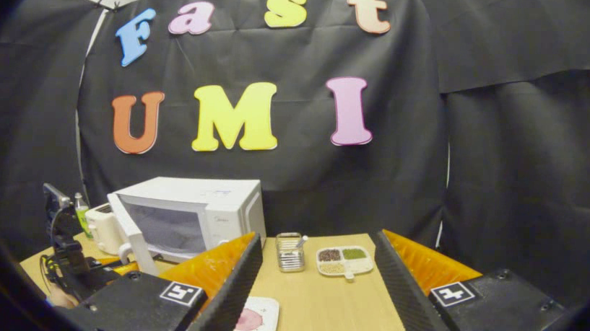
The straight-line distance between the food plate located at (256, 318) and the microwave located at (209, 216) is 288 mm.
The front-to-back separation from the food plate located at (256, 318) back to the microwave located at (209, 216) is 124 mm.
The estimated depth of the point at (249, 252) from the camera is 130 mm.
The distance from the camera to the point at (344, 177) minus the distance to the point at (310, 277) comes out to 356 mm.
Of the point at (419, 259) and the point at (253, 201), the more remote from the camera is the point at (253, 201).
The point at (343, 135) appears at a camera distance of 894 mm.
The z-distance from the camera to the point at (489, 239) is 601 mm.
